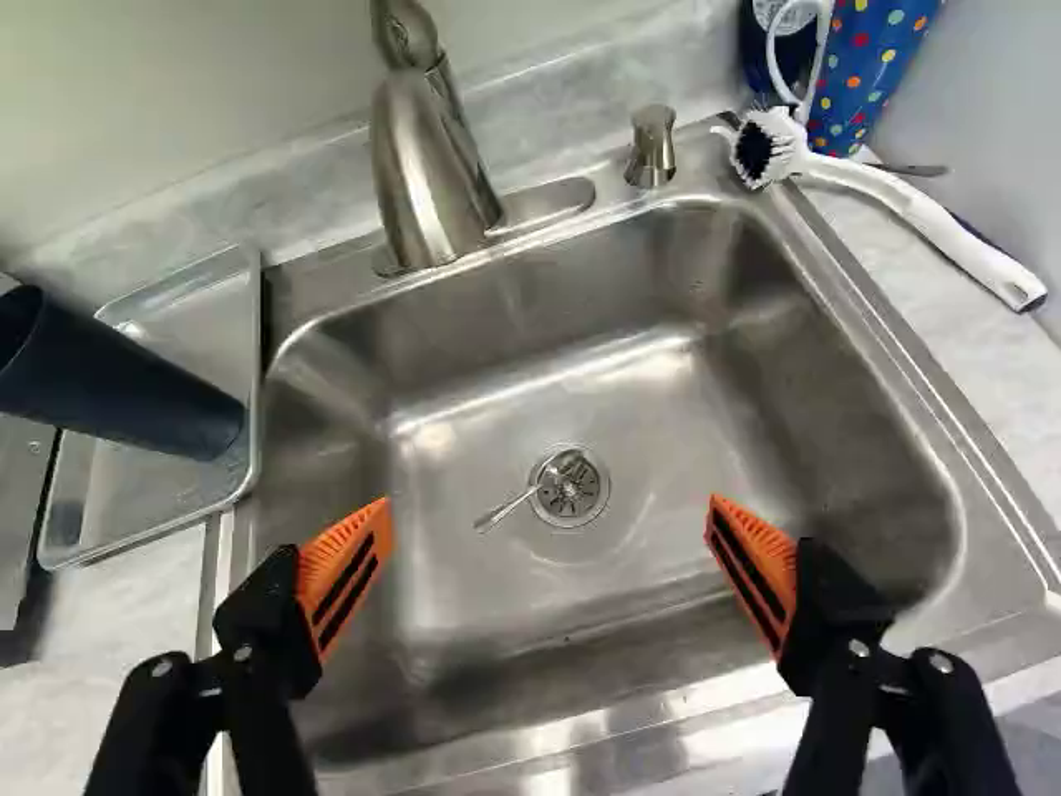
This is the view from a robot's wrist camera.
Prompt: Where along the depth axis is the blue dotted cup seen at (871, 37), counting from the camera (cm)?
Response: About 29.8 cm.

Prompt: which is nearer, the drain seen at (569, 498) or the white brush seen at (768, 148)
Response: The white brush.

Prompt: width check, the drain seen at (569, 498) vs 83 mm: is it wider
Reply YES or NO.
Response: YES.

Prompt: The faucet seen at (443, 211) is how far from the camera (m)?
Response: About 0.190 m.

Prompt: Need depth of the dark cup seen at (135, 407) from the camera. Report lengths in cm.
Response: About 30.2 cm.

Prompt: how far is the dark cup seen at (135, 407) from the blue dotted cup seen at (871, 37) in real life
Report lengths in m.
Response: About 0.644 m.

